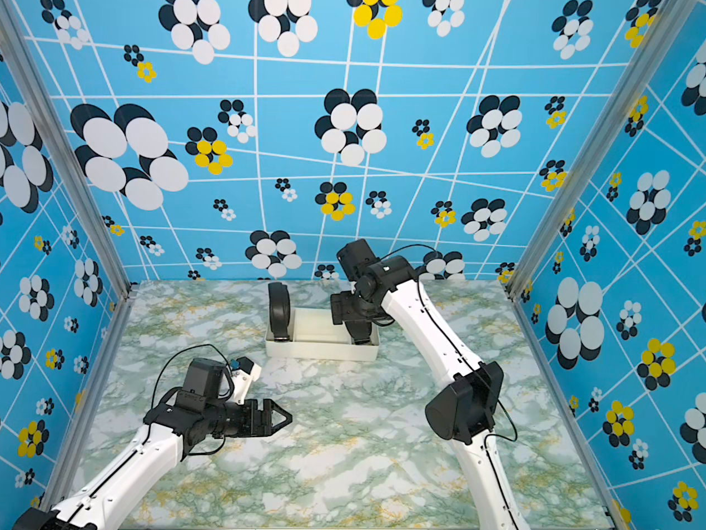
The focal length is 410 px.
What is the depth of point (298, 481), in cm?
87.3
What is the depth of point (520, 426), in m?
0.945
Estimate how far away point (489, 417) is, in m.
0.643
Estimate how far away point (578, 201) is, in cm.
99.5
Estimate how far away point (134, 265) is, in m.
1.205
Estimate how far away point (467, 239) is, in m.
1.131
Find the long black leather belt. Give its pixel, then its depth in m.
(280, 300), 0.970 m
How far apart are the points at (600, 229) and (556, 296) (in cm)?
21.1
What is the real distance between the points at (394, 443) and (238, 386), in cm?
39.6
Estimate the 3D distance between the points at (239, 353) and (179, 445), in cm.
51.7
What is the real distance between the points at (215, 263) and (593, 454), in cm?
107.4
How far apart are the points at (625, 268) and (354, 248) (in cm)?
59.2
